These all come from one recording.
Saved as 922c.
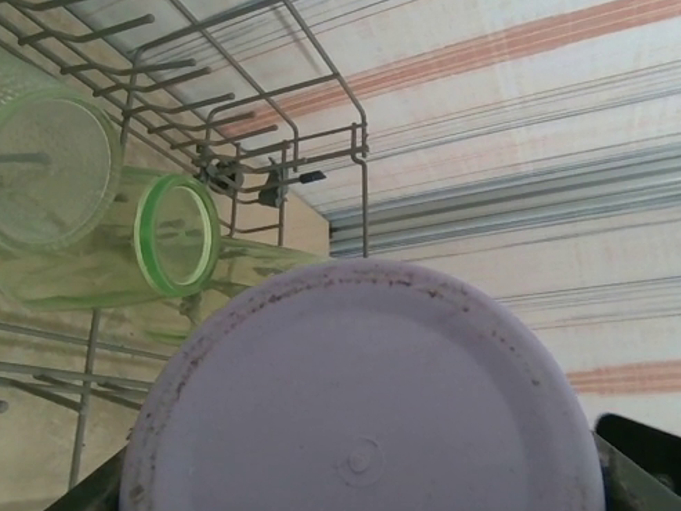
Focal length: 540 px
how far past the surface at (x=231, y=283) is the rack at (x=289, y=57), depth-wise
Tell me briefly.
The gap is 17.1 cm.
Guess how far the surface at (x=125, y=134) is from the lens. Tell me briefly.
Approximately 40.5 cm.
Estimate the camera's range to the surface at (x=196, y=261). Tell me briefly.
Roughly 28.9 cm.
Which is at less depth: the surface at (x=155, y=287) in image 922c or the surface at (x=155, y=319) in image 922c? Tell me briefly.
I'd say the surface at (x=155, y=287) in image 922c.
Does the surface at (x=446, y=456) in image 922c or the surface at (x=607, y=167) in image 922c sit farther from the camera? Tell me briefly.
Probably the surface at (x=607, y=167) in image 922c.
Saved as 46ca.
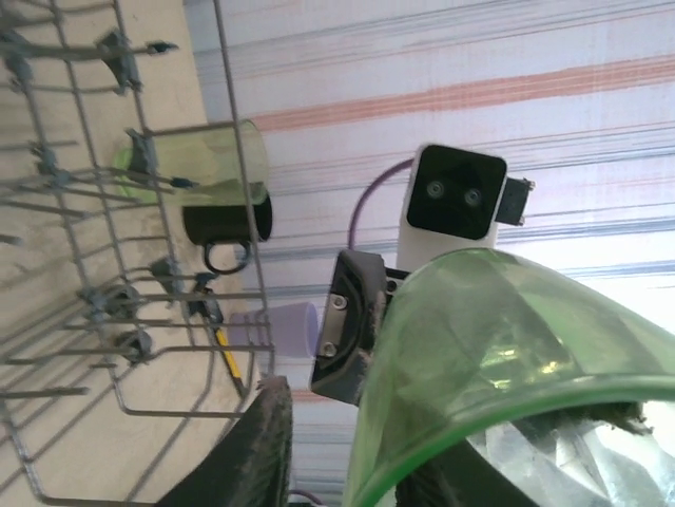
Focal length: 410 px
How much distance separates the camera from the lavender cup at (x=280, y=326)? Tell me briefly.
Its depth is about 61.8 cm.
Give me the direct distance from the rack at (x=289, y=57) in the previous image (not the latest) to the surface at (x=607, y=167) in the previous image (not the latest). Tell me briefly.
I get 44.6 cm.
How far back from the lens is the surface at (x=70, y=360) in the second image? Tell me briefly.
Approximately 34.3 cm.
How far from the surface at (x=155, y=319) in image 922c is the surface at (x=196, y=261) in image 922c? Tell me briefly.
It comes to 8.4 cm.
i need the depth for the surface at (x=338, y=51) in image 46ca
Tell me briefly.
The surface at (x=338, y=51) in image 46ca sits about 61.8 cm away.
